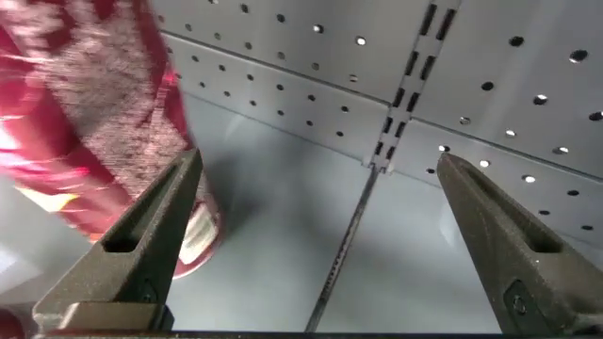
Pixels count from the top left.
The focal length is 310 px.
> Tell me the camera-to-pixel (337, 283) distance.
0.201 m
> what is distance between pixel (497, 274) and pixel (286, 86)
0.166 m
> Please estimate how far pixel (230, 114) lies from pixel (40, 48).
0.174 m
